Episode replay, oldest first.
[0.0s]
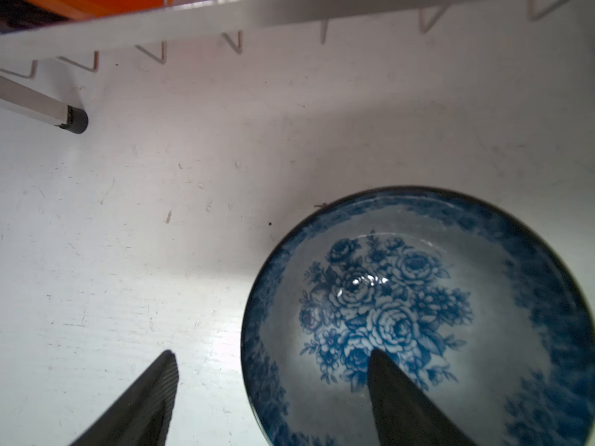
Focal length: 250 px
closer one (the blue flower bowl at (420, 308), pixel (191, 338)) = blue flower bowl at (420, 308)
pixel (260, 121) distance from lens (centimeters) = 14.8
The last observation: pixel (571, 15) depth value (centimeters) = 13.3
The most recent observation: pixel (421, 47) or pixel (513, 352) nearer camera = pixel (513, 352)
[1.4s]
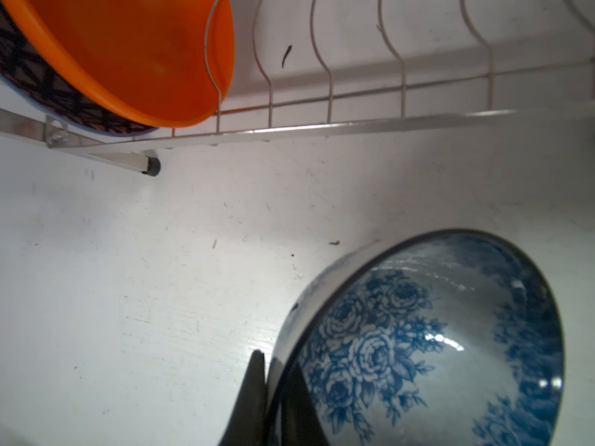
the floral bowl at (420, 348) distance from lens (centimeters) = 13.1
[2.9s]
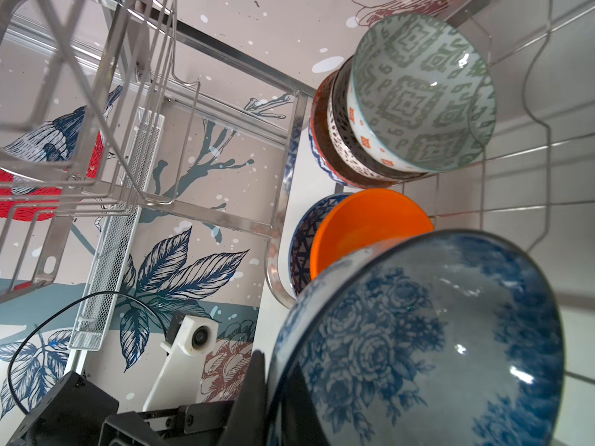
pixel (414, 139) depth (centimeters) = 23.8
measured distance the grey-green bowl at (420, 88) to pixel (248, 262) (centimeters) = 55.9
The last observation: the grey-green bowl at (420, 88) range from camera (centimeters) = 23.7
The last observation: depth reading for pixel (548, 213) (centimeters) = 20.3
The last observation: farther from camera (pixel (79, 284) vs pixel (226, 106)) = pixel (226, 106)
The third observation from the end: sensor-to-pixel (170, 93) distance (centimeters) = 15.1
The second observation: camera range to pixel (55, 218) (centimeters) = 25.4
